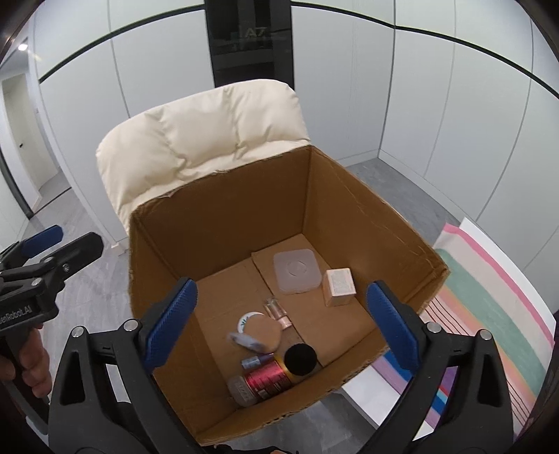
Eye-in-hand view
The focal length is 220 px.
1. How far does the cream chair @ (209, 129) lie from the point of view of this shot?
16.6 in
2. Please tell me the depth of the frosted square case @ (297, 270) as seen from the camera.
15.0 in
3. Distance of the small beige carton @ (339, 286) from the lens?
13.1 in
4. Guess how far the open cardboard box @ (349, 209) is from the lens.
12.0 in
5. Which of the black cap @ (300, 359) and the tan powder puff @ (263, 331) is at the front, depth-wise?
the black cap
